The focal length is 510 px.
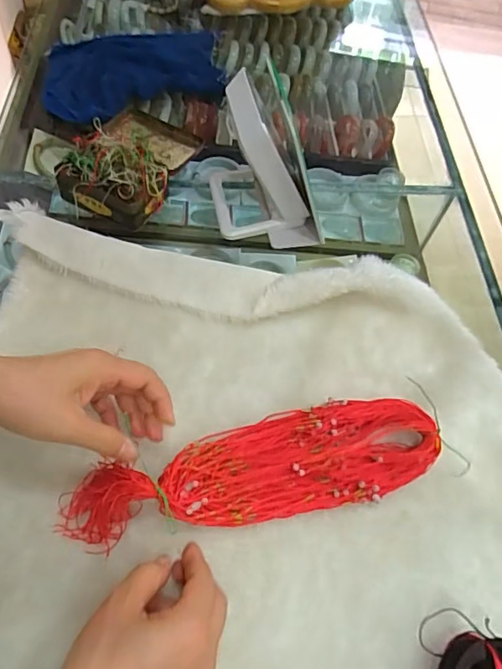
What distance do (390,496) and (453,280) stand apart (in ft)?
1.246

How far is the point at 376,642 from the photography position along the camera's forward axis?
0.369m

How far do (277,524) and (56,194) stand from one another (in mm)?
501

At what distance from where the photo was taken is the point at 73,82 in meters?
0.648

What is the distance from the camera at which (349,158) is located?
0.781 meters

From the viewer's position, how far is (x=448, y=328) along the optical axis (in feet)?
1.614

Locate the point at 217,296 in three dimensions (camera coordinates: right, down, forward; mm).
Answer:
(-34, -37, 489)

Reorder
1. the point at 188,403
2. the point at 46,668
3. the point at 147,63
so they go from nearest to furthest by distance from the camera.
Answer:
the point at 46,668
the point at 188,403
the point at 147,63

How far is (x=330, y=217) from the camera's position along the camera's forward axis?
2.403 ft

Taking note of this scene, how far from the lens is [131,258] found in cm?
49.9

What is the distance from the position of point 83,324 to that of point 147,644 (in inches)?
11.16

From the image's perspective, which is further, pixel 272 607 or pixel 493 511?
pixel 493 511

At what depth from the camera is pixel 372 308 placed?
19.58 inches

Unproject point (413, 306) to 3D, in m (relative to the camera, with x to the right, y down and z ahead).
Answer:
(0.148, -0.027, 0.500)

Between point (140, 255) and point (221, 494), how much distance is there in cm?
24.5

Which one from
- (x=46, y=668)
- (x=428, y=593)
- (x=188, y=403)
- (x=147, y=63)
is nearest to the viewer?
(x=46, y=668)

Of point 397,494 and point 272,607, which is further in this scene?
point 397,494

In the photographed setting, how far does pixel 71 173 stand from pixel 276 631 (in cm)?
45.9

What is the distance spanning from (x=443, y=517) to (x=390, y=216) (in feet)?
1.492

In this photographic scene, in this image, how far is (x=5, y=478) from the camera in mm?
394

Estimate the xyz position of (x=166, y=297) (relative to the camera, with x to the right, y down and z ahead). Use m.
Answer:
(-0.083, -0.036, 0.489)

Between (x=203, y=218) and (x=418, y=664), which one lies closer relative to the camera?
(x=418, y=664)

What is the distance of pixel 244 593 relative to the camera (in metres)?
0.373
